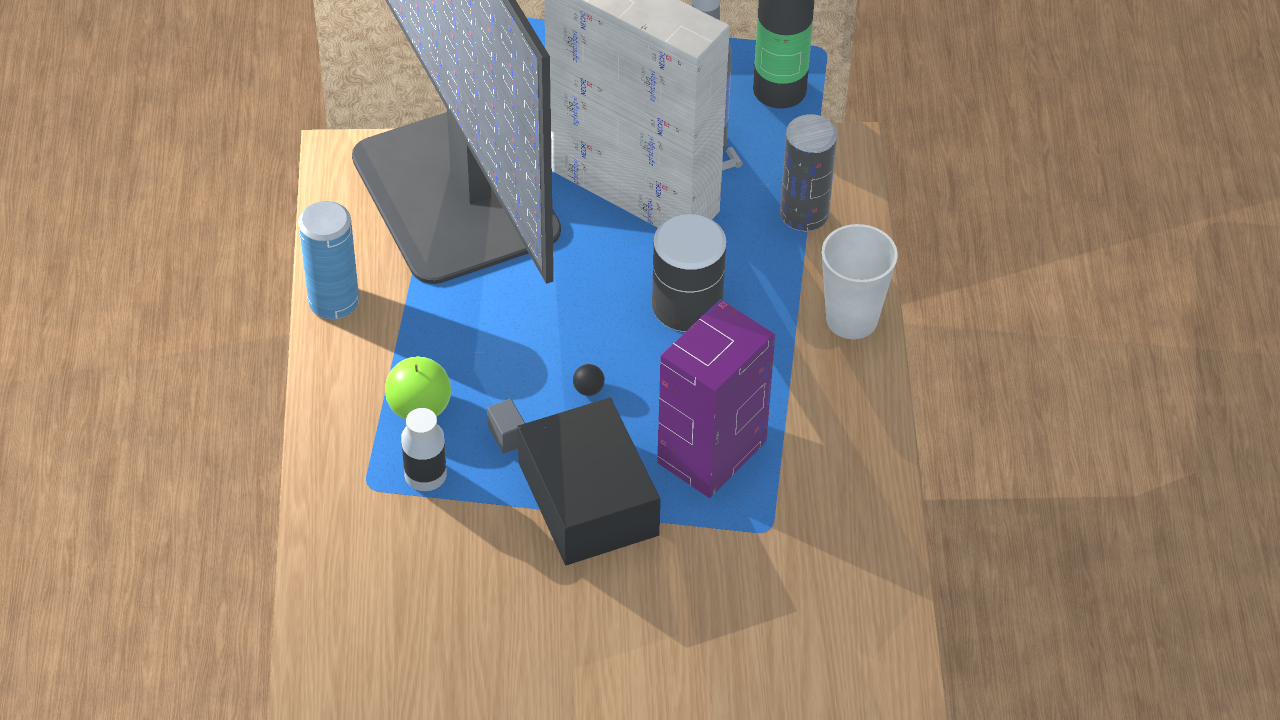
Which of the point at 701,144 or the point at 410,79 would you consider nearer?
the point at 701,144

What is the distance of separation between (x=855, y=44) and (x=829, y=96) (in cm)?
73.0

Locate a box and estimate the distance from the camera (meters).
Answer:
(588, 481), 2.731 meters

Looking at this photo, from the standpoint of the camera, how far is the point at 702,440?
8.974 feet

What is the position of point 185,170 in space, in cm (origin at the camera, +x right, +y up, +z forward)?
(-66.2, 27.6, 409.7)

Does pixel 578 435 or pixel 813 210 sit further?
pixel 813 210

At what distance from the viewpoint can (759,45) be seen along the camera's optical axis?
307.3 centimetres

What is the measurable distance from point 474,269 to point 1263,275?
1480mm

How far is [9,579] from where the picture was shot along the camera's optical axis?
3.65 metres

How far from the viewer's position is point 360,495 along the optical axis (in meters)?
2.80

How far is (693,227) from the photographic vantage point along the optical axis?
287.3cm

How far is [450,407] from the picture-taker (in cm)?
286.5

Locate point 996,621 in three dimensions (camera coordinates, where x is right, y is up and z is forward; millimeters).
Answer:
(461, -338, 3635)

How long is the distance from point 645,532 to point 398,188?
523 mm

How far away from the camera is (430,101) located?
354.8cm

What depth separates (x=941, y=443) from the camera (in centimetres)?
381.1

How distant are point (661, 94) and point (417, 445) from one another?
439 millimetres

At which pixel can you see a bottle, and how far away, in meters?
(423, 451), 2.750 meters
